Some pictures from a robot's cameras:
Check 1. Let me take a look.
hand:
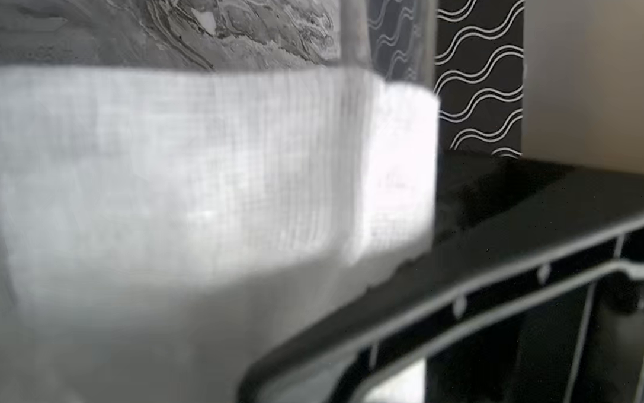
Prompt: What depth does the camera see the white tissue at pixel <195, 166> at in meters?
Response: 0.063

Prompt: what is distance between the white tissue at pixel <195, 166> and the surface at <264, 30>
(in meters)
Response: 0.351

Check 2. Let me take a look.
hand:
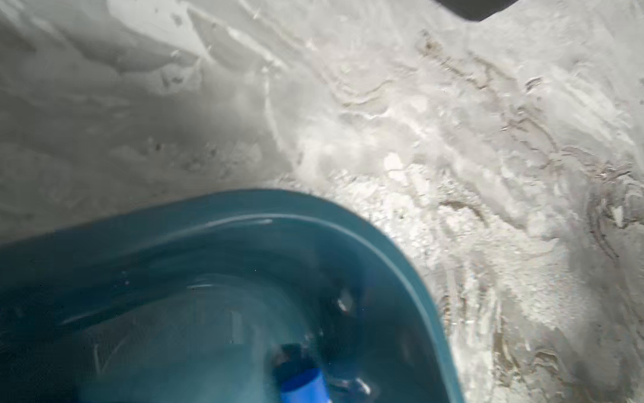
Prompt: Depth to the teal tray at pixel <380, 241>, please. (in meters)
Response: 0.095

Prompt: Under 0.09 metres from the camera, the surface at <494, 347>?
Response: No

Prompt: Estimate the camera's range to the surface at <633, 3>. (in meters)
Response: 0.389

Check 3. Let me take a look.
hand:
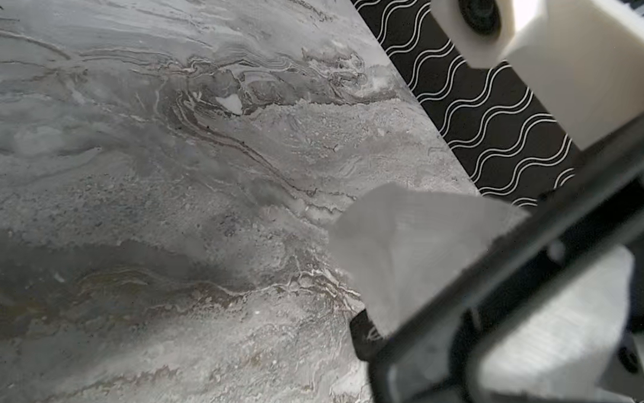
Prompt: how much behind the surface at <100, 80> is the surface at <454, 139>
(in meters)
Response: 0.302

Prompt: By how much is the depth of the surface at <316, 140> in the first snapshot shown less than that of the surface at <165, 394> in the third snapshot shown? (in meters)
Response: 0.145

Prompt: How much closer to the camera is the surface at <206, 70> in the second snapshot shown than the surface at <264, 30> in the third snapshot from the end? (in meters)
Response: 0.234

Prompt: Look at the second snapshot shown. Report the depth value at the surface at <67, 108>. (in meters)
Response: 0.129

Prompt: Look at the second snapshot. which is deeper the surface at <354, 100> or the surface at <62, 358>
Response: surface at <354, 100>

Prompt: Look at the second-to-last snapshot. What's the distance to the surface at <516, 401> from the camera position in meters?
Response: 0.207

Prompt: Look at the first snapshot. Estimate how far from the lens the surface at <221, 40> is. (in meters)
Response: 0.333

